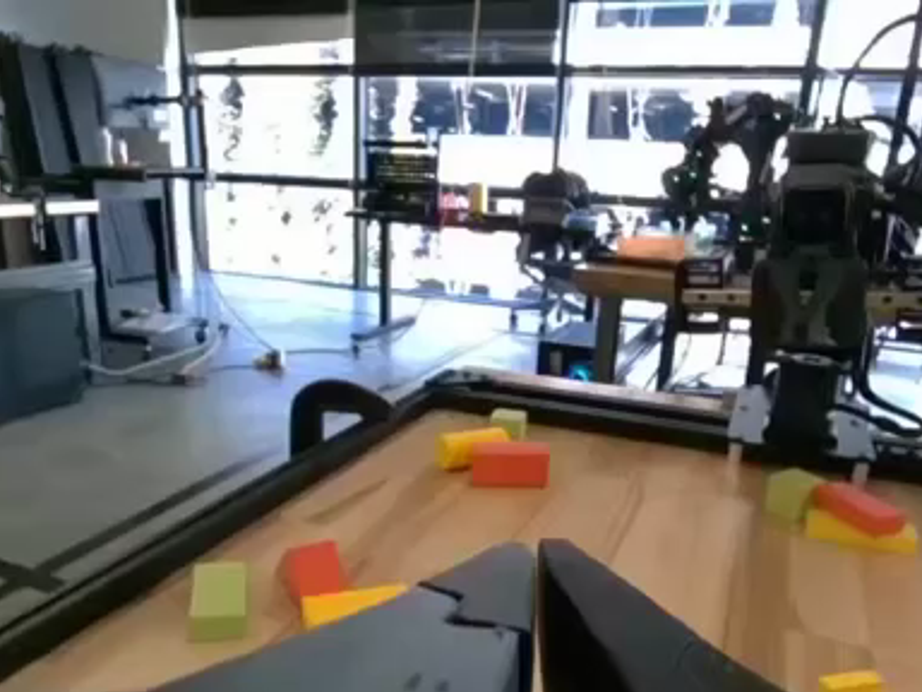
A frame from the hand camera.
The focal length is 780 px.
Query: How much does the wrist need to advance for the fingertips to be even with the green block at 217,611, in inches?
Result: around 10.5 in
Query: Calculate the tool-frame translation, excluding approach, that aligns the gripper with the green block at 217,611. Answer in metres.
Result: 0.144 m left, 0.175 m down
